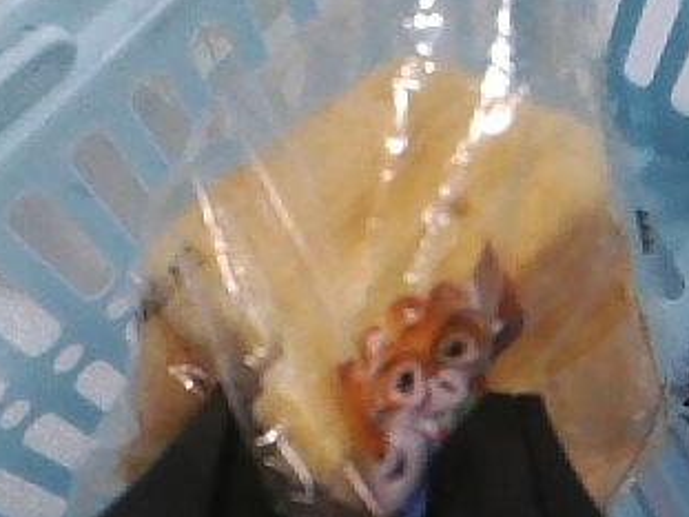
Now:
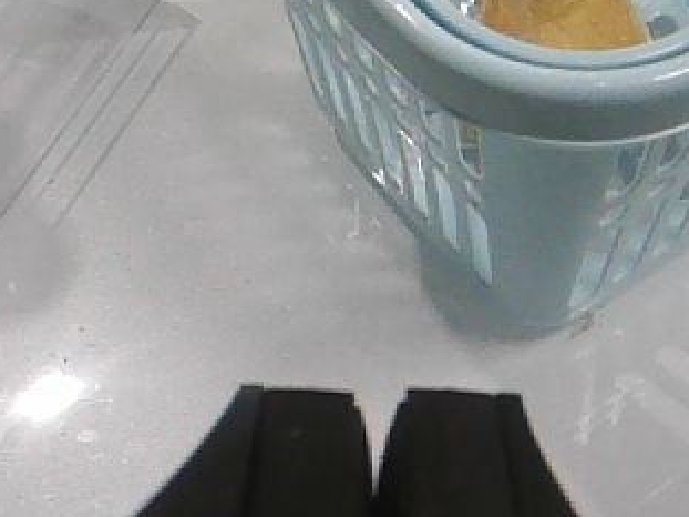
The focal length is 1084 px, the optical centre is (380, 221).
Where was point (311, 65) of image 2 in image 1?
out of view
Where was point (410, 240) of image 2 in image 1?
out of view
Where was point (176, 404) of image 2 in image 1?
out of view
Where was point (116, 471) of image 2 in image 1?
out of view
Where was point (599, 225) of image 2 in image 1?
out of view
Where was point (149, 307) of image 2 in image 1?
out of view
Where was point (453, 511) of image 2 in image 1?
on the gripper
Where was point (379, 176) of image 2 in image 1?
out of view
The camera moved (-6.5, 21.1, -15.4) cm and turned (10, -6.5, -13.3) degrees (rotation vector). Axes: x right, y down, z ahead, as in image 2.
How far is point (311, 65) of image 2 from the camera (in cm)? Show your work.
Same point in image 1: out of view, so can't triangulate
Depth by eye ≈ 43.7 cm
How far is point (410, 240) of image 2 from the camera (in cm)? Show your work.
Same point in image 1: out of view, so can't triangulate
Depth by eye ≈ 45.0 cm
